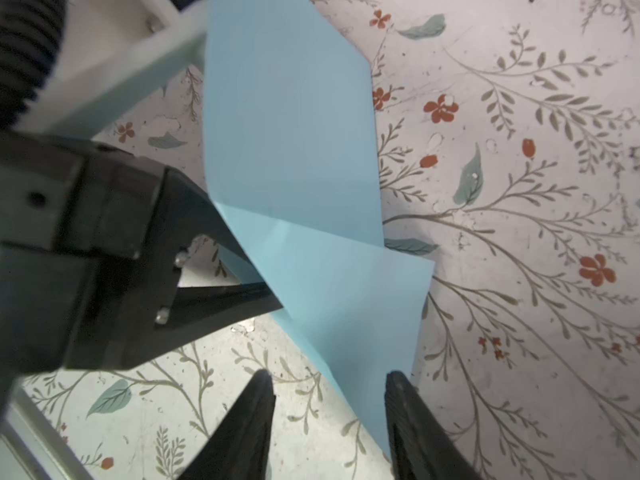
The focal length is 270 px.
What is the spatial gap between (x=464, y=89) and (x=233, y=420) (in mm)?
176

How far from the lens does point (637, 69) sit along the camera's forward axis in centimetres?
12.5

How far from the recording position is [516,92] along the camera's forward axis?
13.7cm

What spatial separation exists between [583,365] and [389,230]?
0.10 meters

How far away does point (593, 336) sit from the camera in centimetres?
11.7

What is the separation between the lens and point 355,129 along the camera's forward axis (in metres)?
0.14

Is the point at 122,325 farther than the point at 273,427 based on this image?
No

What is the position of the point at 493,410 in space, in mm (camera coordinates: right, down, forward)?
(81, 74, 122)

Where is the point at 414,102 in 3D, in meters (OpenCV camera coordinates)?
(0.054, -0.074, 0.149)

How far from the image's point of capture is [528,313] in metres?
0.12

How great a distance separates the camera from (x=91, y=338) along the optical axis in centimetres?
8.8

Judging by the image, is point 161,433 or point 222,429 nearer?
point 222,429

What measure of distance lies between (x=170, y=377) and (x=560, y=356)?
0.20m

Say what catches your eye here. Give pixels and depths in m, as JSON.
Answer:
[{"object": "table", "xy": [530, 208], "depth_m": 0.129}]

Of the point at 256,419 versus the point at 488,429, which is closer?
the point at 256,419

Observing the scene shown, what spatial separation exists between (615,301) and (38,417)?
330 mm

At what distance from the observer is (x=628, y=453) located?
109 mm

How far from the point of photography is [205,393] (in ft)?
0.51
